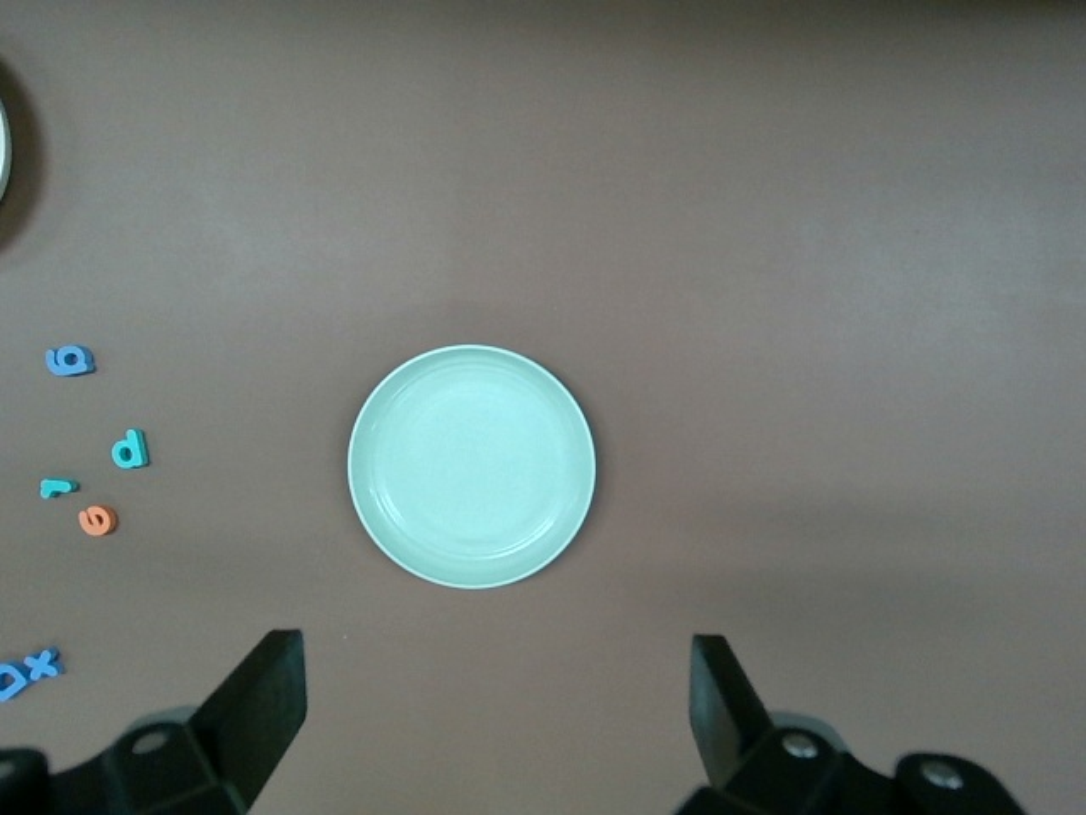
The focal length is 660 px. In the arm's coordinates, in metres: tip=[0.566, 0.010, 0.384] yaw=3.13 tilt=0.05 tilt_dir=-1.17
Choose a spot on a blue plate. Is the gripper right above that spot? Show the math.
Blue plate: at (469, 457)
Going straight down, the gripper lands at: (539, 449)
Gap right in the image ~ -0.059 m
Gap up in the image ~ -0.007 m
Image right, in the arm's axes = (cos(yaw), sin(yaw)) = (cos(3.13), sin(3.13)) = (-1.000, 0.012)
Image up, in the arm's axes = (-sin(yaw), cos(yaw)) = (-0.012, -1.000)
Move = gap right * image right + gap up * image up = -0.059 * (-1.000, 0.012) + (-0.007) * (-0.012, -1.000) = (0.059, 0.006) m
New position = tip + move = (0.566, 0.010) + (0.059, 0.006) = (0.625, 0.016) m
Length of the move = sqrt(0.059**2 + 0.006**2) = 0.059 m
Lined up (within 0.02 m)? 0.059 >= 0.02, so no
